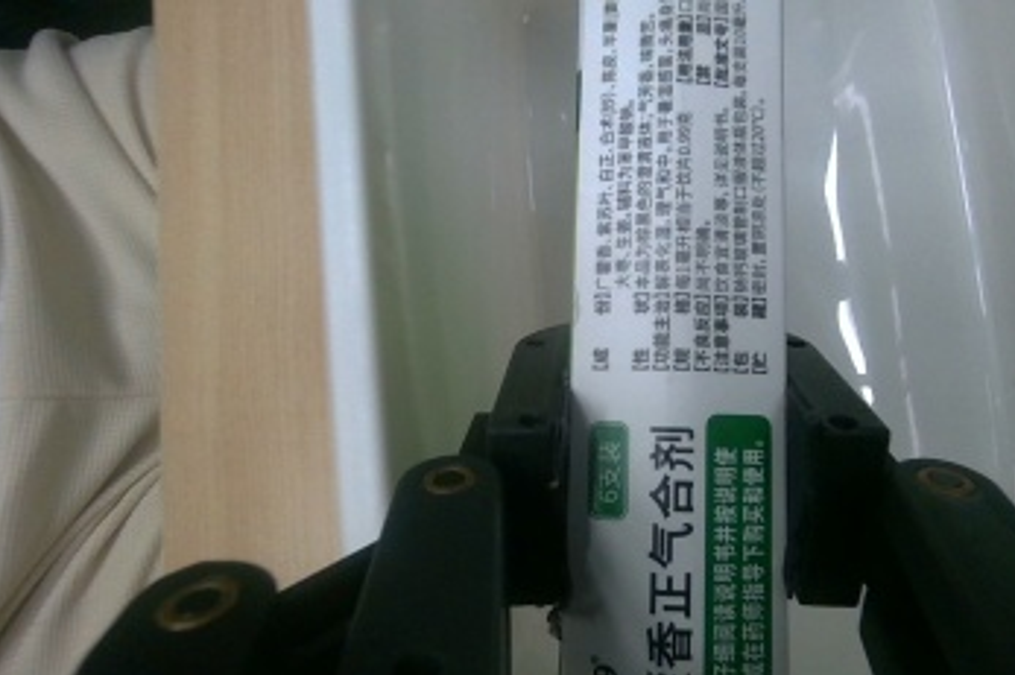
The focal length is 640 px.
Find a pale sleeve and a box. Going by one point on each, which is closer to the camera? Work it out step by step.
Pale sleeve: pixel (48, 363), depth: about 25.5 cm
Box: pixel (665, 220), depth: about 8.7 cm
Comparison: 8.7 < 25.5
Closer: box
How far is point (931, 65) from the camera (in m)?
0.220
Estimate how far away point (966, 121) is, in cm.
21.8
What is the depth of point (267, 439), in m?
0.226
